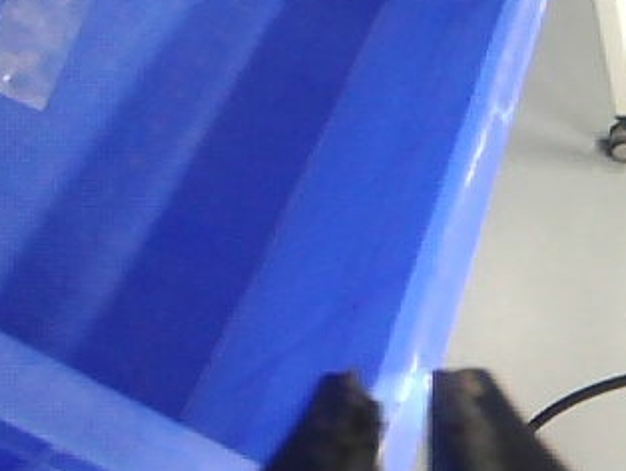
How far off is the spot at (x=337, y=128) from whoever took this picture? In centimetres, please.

45.0 centimetres from the camera.

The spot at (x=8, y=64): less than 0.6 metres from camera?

yes

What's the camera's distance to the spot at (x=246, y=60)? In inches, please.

About 18.5 inches.

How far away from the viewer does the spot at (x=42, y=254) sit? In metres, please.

About 0.382 metres.

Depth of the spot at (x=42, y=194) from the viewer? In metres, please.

It's about 0.393 metres away.

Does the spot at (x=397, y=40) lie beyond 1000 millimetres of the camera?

no

